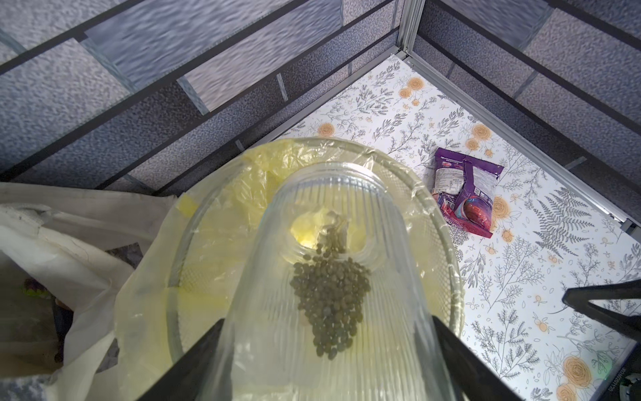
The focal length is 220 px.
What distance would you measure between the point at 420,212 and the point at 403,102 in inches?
18.03

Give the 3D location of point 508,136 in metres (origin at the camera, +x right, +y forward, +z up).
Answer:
(0.435, 0.531, 0.138)

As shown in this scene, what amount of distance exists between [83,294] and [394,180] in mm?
401

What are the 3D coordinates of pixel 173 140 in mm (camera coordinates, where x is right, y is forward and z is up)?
(-295, 439, 107)

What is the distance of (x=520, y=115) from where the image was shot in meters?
0.54

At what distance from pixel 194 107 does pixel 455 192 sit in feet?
1.70

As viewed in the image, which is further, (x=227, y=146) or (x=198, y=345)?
(x=227, y=146)

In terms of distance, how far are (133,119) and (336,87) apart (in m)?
0.46

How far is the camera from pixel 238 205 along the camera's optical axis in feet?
0.68

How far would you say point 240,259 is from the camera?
0.667ft

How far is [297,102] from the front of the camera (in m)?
0.59

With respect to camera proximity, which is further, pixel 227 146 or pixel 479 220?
pixel 227 146

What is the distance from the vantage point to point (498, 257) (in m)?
0.42

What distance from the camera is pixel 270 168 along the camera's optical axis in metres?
0.21

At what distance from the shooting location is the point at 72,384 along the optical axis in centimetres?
18.4

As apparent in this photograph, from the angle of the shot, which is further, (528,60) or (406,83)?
(406,83)

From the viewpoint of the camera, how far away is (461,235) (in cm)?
44.4
